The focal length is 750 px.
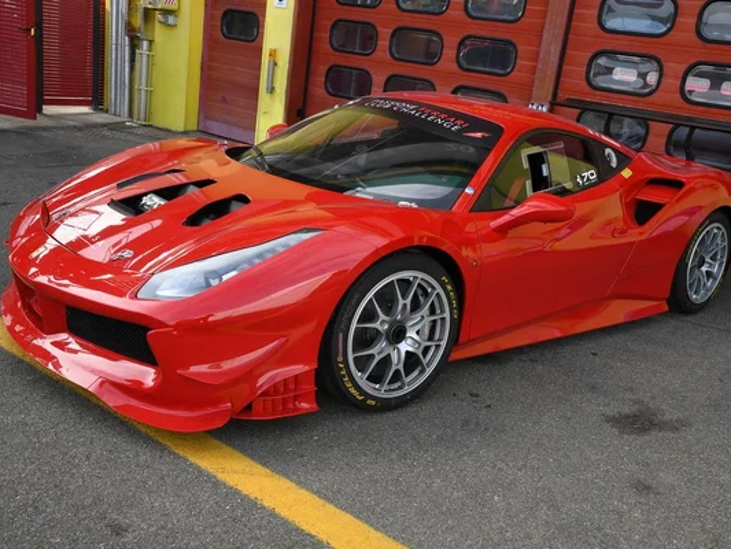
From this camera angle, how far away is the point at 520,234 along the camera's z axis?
307 cm

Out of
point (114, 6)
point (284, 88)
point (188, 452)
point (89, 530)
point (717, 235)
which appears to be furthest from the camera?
point (114, 6)

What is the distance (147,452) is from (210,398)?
26cm

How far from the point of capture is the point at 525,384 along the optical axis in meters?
3.16

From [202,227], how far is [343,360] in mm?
670

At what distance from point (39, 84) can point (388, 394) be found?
7102 mm

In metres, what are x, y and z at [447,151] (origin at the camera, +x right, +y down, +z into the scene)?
(0.35, -0.53, 3.19)

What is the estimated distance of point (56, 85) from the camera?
908 centimetres

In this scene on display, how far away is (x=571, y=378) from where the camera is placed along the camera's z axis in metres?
3.28

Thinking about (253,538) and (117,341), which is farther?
(117,341)

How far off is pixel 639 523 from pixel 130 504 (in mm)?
1502

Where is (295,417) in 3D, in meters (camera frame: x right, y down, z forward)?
(-0.25, 0.51, 2.65)

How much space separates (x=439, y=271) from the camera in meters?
2.78

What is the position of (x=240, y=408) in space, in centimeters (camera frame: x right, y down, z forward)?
(-39, 42, 237)

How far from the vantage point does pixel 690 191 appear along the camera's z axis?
3979 millimetres

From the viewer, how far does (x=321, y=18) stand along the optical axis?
745cm

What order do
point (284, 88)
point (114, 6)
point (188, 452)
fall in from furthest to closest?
point (114, 6) → point (284, 88) → point (188, 452)

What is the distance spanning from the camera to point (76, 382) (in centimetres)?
237

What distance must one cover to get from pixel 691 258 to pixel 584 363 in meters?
1.15

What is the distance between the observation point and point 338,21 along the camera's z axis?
289 inches

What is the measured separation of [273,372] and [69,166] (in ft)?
15.6

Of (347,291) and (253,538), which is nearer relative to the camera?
(253,538)

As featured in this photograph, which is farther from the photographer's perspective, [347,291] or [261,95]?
[261,95]
